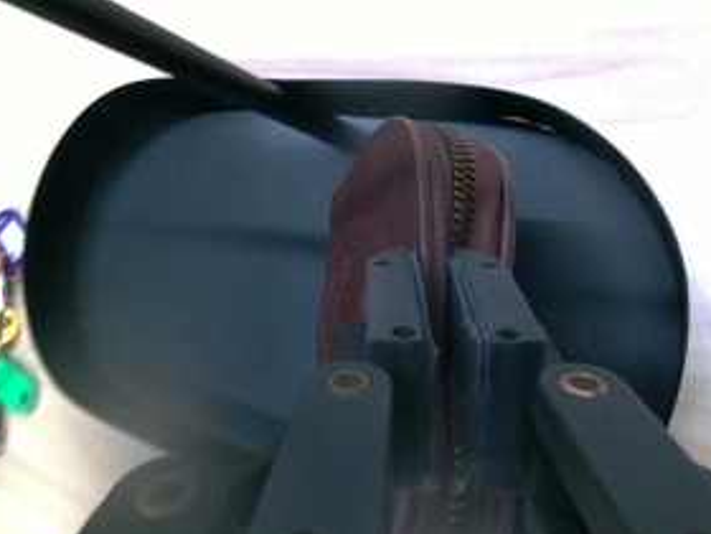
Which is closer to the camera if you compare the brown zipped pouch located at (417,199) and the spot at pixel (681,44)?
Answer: the brown zipped pouch located at (417,199)
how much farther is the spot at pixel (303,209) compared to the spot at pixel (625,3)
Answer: 5.5 cm
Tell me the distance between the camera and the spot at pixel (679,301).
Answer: 16.2 cm
